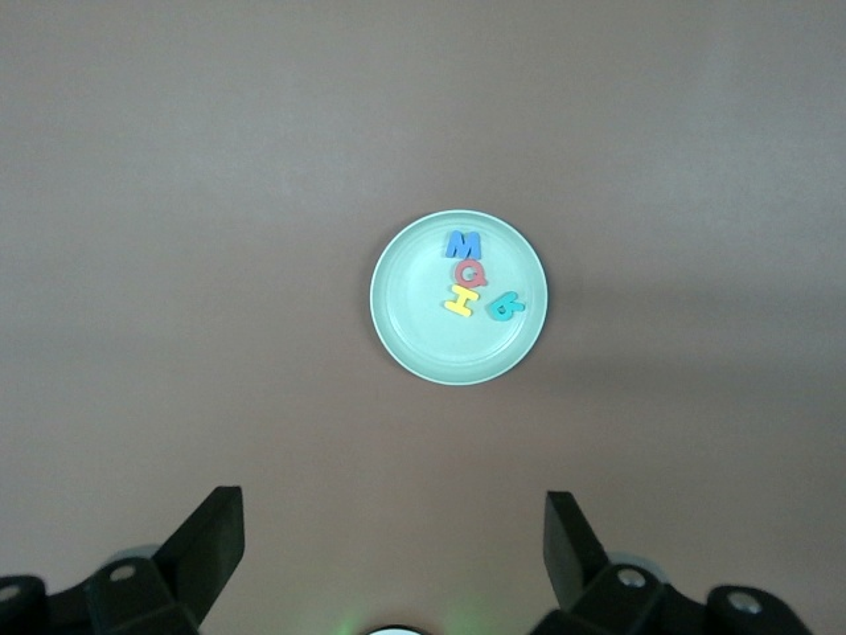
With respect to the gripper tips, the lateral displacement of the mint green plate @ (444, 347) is 3.0 centimetres right.
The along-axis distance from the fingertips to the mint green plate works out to 44.8 centimetres.
